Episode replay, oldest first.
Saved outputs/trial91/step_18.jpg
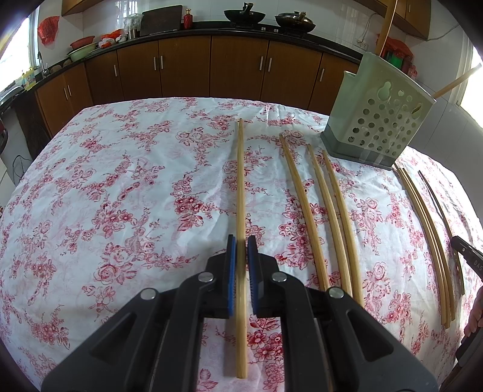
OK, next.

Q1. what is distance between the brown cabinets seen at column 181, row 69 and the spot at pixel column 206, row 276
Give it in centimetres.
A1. Approximately 138.6 cm.

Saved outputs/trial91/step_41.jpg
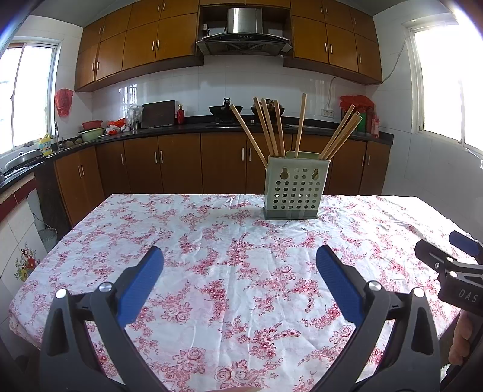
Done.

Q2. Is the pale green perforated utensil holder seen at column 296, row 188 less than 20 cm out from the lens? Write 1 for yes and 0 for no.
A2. 0

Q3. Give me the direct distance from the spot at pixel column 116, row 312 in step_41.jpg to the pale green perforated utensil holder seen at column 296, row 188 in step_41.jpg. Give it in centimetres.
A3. About 36.9 cm, straight-line.

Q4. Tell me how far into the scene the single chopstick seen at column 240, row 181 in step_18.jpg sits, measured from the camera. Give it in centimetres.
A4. 16.4 cm, roughly.

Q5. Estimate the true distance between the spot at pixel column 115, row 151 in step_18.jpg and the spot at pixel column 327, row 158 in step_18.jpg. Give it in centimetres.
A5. 25.4 cm

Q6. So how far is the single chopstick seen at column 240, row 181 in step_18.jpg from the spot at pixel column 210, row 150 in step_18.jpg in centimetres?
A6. They're about 5.6 cm apart.

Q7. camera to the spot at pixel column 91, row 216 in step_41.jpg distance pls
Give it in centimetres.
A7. Maybe 37.6 cm.

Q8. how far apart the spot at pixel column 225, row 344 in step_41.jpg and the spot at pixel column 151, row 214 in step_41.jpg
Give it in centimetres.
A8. The distance is about 34.3 cm.

